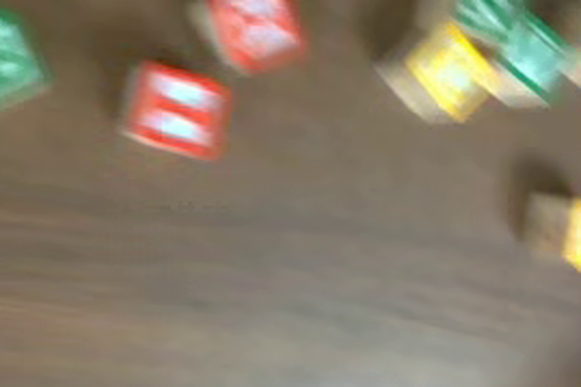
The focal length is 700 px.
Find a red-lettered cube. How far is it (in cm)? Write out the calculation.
Pixel: (176, 100)
Edge pixels: (166, 148), (186, 73)
Apparent size = √((186 − 166)² + (148 − 73)²) = 78 px
Physical size ≈ 3.1 cm
Depth = focal length × physical size ÷ apparent size = 700 × 3.1 ÷ 78 = 27.8 cm
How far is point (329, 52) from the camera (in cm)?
33.2
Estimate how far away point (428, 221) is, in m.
0.35
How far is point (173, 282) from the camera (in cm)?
31.4
